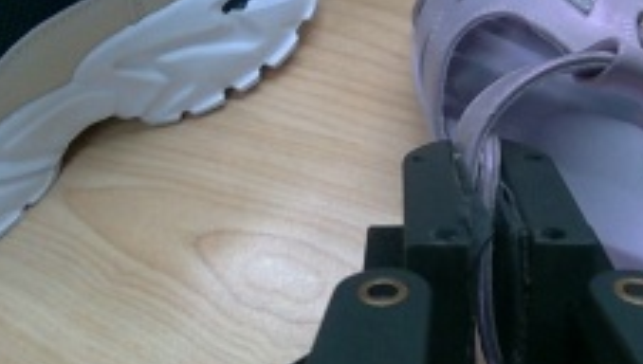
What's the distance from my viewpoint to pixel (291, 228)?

0.18 m

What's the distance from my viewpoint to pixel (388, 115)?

0.20 m

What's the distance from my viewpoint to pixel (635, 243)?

0.11 m

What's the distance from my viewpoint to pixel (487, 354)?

0.08 m

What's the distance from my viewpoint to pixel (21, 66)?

0.19 m

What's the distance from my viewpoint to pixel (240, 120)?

0.22 m

